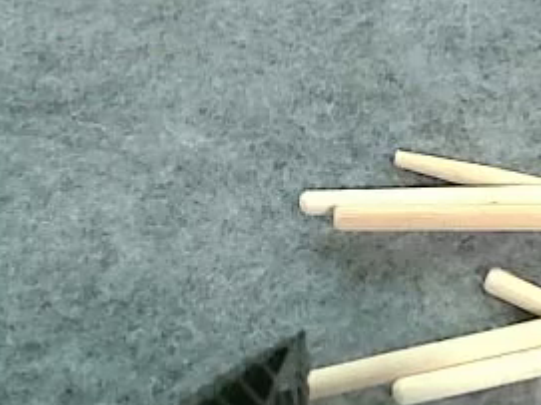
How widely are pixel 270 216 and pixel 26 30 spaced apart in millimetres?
87

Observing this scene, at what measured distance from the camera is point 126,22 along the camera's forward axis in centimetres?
23.7

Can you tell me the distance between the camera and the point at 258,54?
226 mm

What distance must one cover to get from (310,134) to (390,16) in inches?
1.54

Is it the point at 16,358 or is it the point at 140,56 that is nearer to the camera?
the point at 16,358

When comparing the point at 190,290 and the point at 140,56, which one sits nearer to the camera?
the point at 190,290

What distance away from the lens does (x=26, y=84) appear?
9.13 inches

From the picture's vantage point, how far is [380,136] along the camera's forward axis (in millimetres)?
209

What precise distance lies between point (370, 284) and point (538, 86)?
64 millimetres

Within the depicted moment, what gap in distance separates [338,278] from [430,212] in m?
0.026

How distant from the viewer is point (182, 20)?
0.770ft

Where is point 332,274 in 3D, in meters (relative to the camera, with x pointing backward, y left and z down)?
(-0.195, -0.013, 0.016)

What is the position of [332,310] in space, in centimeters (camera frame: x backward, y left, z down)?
(-19.1, -1.3, 2.3)

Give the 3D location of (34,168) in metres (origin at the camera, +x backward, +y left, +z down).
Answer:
(-0.219, 0.056, -0.008)

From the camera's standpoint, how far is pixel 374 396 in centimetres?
18.0

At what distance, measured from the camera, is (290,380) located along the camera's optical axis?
0.124 metres

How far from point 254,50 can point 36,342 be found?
0.087m

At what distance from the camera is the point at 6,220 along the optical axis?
214 mm

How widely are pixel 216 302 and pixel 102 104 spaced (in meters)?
0.062

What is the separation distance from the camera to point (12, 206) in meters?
0.215
